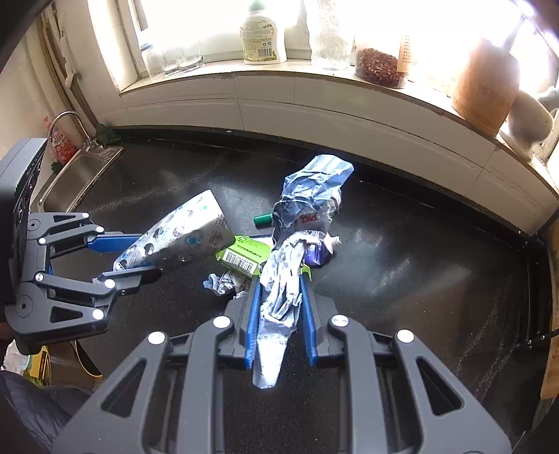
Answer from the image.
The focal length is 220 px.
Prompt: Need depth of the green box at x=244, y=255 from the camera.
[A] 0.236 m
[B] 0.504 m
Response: A

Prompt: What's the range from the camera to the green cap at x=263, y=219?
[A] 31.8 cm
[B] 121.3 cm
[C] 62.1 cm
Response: A

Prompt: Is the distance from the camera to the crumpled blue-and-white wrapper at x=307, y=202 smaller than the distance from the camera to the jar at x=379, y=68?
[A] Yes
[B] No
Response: A

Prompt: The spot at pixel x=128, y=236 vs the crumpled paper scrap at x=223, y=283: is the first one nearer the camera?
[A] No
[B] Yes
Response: B

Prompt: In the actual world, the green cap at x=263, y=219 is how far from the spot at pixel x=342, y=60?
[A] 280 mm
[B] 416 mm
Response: A

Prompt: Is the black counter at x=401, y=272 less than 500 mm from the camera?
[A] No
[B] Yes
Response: B

